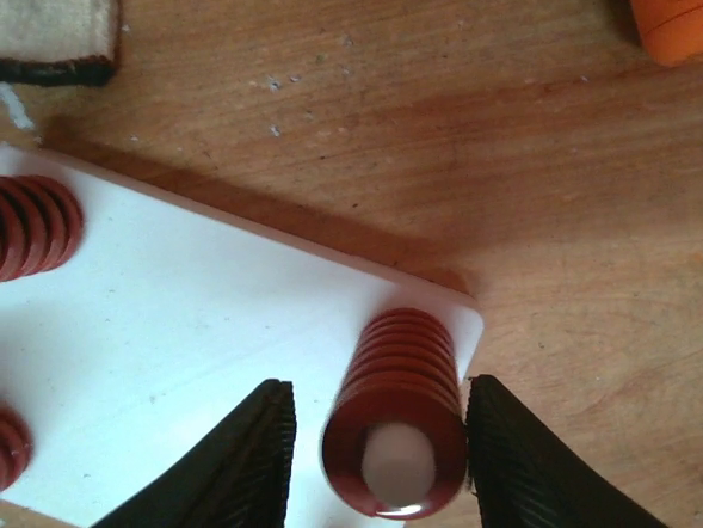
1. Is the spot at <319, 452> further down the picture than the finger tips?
yes
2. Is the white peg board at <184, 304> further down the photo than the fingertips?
no
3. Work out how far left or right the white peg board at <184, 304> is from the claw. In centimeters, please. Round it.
left by 6 centimeters
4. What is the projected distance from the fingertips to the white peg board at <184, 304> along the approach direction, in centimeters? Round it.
5 centimeters
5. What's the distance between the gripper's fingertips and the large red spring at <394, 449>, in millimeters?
13 millimeters
